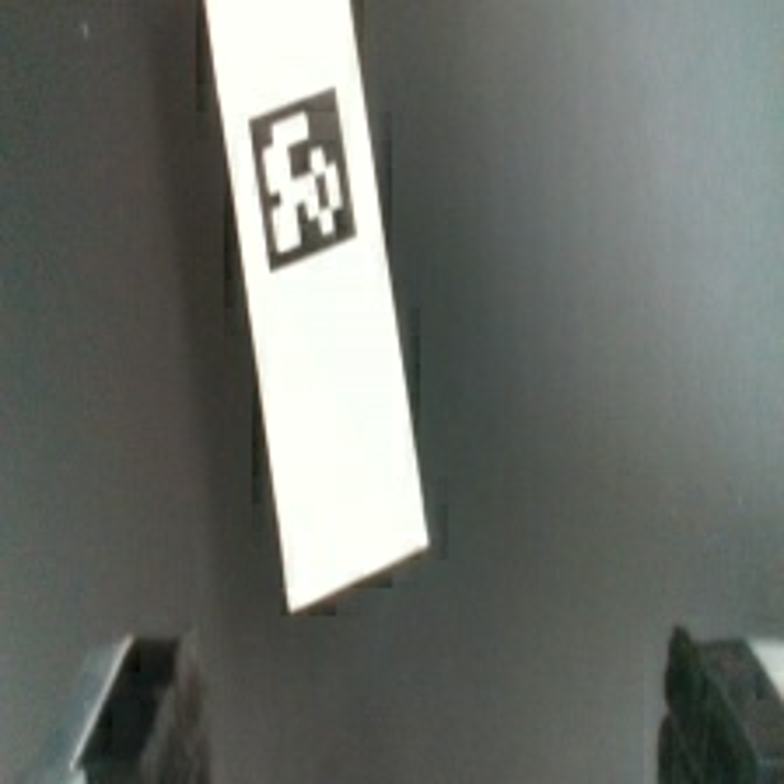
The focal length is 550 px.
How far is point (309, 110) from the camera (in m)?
0.122
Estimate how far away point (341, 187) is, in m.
0.121
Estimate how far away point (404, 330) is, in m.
0.151
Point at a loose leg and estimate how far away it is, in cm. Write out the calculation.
Location: (334, 299)
Edges: (249, 306), (391, 287)
Apparent size = sqrt((391 - 249)^2 + (306 - 287)^2) = 143 px
Physical size: about 3.1 cm
Distance = focal length * physical size / apparent size = 550 * 3.1 / 143 = 11.9 cm
